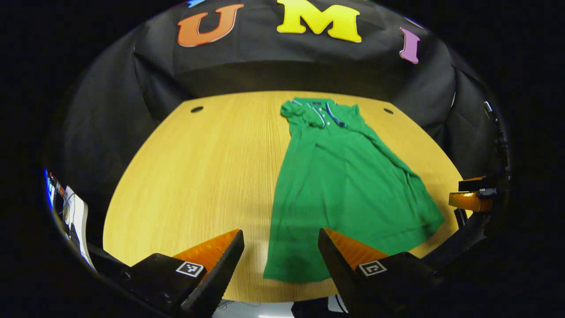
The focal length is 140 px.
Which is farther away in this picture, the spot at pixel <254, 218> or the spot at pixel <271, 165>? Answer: The more distant is the spot at pixel <271, 165>.
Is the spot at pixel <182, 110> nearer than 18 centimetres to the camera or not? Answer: nope
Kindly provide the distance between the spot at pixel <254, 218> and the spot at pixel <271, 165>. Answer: They're about 11.1 centimetres apart.
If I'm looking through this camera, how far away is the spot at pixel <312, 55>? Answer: Estimated at 40.3 centimetres.
